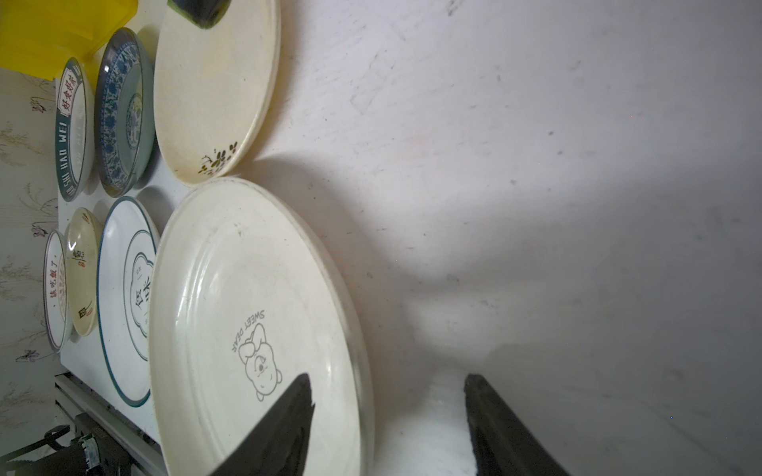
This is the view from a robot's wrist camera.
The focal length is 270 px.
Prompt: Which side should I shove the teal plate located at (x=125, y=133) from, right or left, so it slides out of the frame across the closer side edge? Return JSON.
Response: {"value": "right"}

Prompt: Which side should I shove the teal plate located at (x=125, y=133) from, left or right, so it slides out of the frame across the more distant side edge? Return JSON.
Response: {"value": "left"}

